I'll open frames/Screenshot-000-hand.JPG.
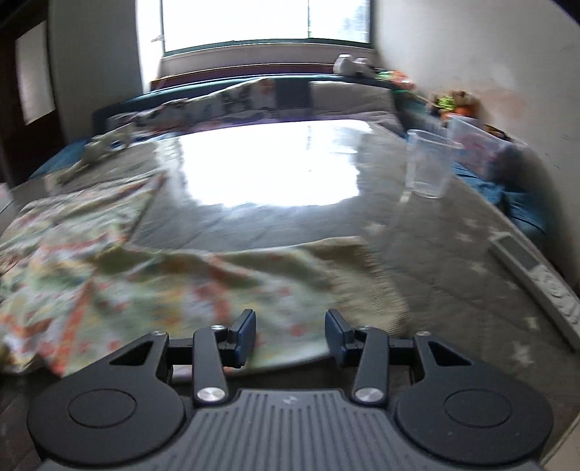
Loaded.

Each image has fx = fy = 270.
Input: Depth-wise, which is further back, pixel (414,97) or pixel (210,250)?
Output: pixel (414,97)
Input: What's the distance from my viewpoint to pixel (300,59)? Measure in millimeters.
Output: roughly 2054 mm
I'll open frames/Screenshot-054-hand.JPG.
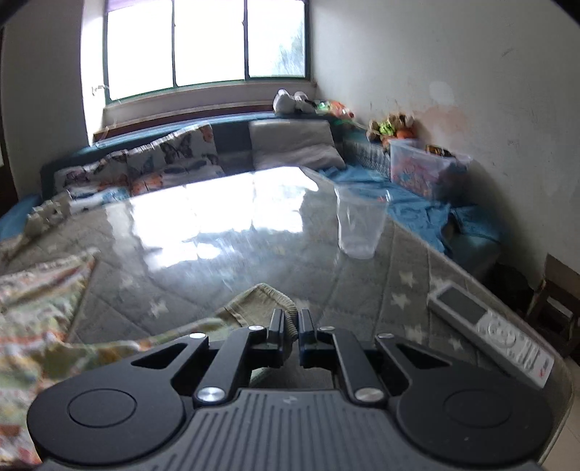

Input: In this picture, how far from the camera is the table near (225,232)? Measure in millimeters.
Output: roughly 384 mm
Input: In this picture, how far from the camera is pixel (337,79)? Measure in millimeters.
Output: roughly 2092 mm
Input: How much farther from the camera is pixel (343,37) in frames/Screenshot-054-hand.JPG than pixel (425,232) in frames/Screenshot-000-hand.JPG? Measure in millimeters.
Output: 1529 mm
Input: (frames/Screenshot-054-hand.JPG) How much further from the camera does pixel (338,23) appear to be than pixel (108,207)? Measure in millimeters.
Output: roughly 1241 mm
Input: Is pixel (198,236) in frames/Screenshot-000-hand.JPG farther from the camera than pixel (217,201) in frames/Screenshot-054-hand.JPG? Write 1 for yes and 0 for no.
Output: 0
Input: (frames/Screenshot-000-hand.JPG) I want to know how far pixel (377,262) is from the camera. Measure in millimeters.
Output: roughly 220 mm
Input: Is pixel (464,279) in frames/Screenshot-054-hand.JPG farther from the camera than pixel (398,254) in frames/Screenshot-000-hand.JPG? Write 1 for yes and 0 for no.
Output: 1
